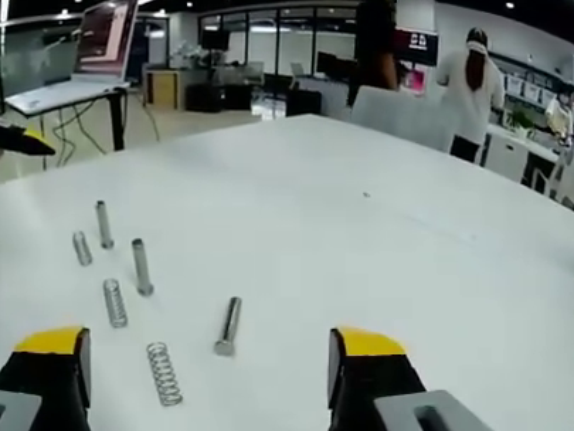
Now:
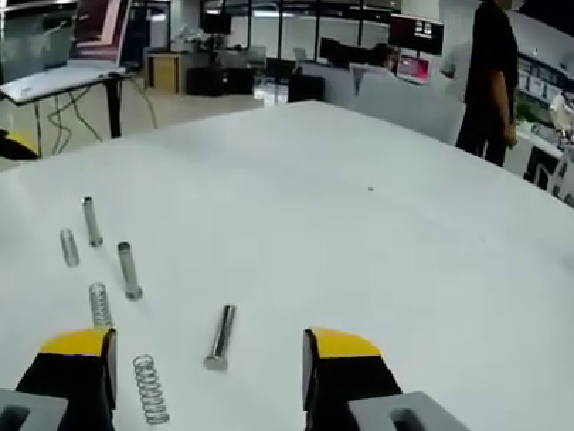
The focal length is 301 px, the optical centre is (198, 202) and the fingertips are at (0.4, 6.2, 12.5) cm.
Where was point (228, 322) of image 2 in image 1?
[235, 313]
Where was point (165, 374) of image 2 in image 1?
[177, 360]
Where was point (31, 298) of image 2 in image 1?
[47, 295]
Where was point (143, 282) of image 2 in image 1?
[154, 280]
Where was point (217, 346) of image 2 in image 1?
[225, 335]
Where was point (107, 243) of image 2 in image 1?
[118, 244]
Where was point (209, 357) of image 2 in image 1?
[218, 344]
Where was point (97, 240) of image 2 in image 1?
[108, 242]
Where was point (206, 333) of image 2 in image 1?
[214, 323]
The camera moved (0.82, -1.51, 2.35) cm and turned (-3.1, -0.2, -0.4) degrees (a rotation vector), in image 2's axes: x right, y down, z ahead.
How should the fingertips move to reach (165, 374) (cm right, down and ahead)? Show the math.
Same point in image 1: (177, 360)
Lens distortion: too large to triangulate
Depth ≈ 19.5 cm
Right of the camera ≈ -2.5 cm
Down from the camera ≈ 12.7 cm
From the fingertips = (right, down, depth) − fingertips = (-2.5, 12.7, 19.5) − (0.4, 6.2, 12.5) = (-2.9, 6.5, 7.0) cm
Between the fingers? no
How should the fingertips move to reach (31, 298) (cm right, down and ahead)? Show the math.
Same point in image 1: (47, 295)
Lens distortion: too large to triangulate
Depth ≈ 25.4 cm
Right of the camera ≈ -16.6 cm
Down from the camera ≈ 9.5 cm
From the fingertips = (right, down, depth) − fingertips = (-16.6, 9.5, 25.4) − (0.4, 6.2, 12.5) = (-17.0, 3.3, 12.9) cm
Between the fingers? no
